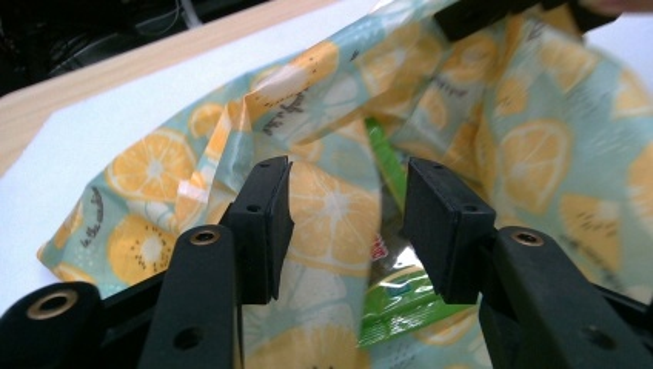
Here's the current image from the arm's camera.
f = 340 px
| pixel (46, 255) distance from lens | 21 cm. |
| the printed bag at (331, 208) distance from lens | 20 cm. |
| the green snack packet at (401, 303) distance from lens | 18 cm. |
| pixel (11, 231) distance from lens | 24 cm. |
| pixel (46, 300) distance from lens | 6 cm. |
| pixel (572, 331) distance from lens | 5 cm. |
